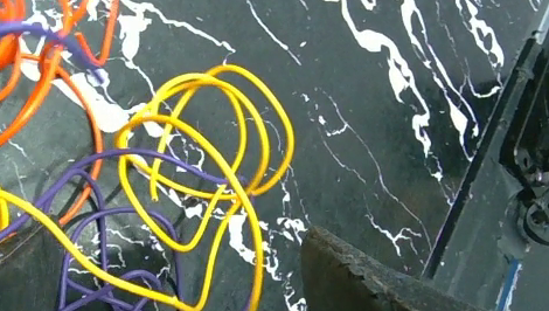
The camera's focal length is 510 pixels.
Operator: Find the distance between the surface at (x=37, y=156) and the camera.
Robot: 14.8 cm
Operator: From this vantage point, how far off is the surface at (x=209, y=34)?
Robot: 20.5 cm
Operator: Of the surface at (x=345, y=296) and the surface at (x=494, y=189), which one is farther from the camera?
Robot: The surface at (x=494, y=189)
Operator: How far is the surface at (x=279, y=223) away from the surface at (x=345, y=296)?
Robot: 10.4 cm
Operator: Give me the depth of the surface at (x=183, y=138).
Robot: 18.8 cm
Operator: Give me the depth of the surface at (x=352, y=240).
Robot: 24.5 cm
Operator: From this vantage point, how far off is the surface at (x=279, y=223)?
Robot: 21.5 cm
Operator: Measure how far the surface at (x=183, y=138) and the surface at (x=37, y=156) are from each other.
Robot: 5.6 cm
